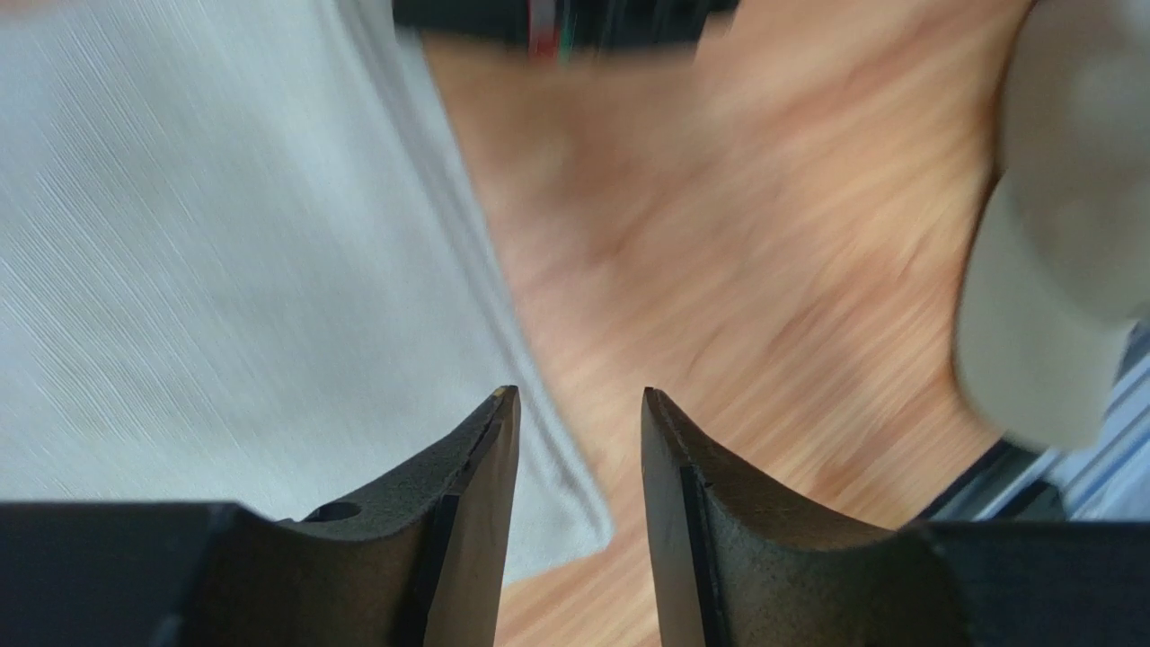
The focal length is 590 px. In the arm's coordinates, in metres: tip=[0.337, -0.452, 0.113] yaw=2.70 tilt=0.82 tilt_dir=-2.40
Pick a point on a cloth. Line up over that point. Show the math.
Cloth: at (202, 243)
Going straight down, the gripper lands at: (496, 348)
Gap right in the image: about -0.099 m
Gap up in the image: about 0.041 m
Image right, in the arm's axes = (cos(yaw), sin(yaw)) = (cos(2.70), sin(2.70)) = (-0.904, 0.427)
Image up, in the arm's axes = (-sin(yaw), cos(yaw)) = (-0.427, -0.904)
Move = gap right * image right + gap up * image up = -0.099 * (-0.904, 0.427) + 0.041 * (-0.427, -0.904) = (0.072, -0.079) m
Goal = tip + move = (0.337, -0.452) + (0.072, -0.079) = (0.409, -0.531) m
Distance to move = sqrt(0.072^2 + (-0.079)^2) = 0.107 m
Already lined up (within 0.02 m)? 0.107 >= 0.02, so no
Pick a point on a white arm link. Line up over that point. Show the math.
White arm link: at (1052, 270)
Going straight down, the gripper lands at: (496, 348)
Gap right in the image: about 0.300 m
Gap up in the image: about 0.030 m
Image right, in the arm's axes = (cos(yaw), sin(yaw)) = (cos(2.70), sin(2.70)) = (-0.904, 0.427)
Image up, in the arm's axes = (-sin(yaw), cos(yaw)) = (-0.427, -0.904)
Move = gap right * image right + gap up * image up = 0.300 * (-0.904, 0.427) + 0.030 * (-0.427, -0.904) = (-0.284, 0.101) m
Goal = tip + move = (0.337, -0.452) + (-0.284, 0.101) = (0.053, -0.351) m
Distance to move = sqrt((-0.284)^2 + 0.101^2) = 0.301 m
Already lined up (within 0.02 m)? 0.301 >= 0.02, so no
